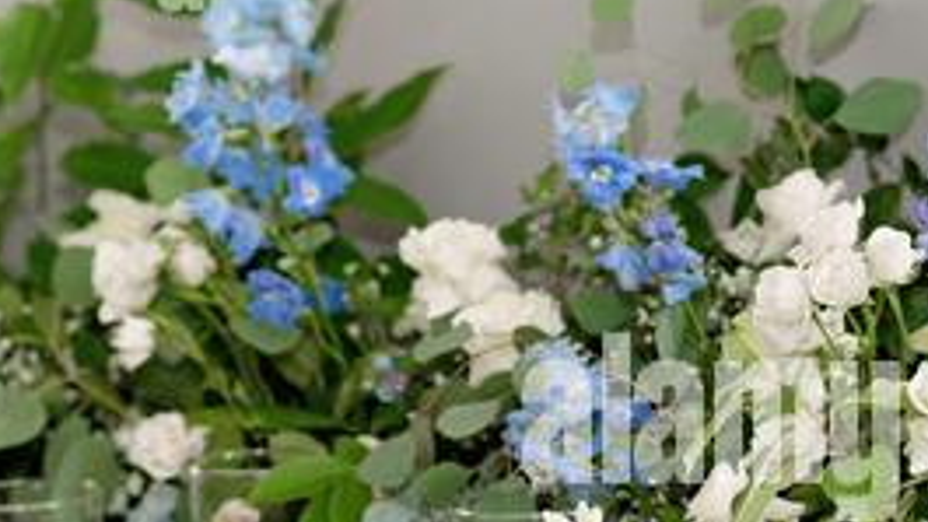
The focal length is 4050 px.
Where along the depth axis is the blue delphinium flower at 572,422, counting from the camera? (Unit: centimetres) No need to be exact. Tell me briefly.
Estimated at 232 cm.
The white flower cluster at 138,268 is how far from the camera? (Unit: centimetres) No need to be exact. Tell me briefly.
Somewhere near 261 cm.
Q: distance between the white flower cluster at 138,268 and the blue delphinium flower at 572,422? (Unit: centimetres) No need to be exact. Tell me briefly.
I'd say 43 cm.
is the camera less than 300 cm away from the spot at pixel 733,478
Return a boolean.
True
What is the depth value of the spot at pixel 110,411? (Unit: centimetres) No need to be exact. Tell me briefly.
The depth is 273 cm.
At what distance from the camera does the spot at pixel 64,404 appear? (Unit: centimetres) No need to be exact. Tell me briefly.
Roughly 272 cm.
